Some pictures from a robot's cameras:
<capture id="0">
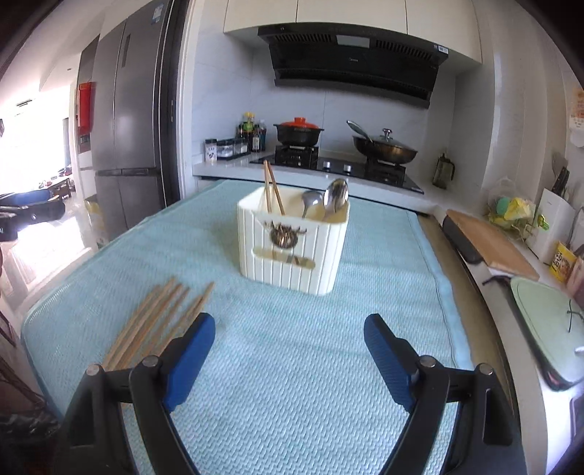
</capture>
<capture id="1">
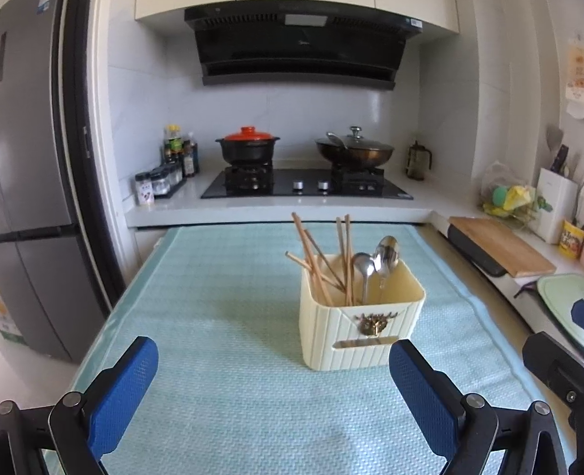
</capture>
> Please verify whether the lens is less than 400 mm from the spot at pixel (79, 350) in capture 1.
No
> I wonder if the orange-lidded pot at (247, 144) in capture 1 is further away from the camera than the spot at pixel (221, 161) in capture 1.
No
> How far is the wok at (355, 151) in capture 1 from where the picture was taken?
927 mm
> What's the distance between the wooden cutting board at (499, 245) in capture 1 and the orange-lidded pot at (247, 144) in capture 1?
864 mm
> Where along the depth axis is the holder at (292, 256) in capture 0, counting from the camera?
317 mm
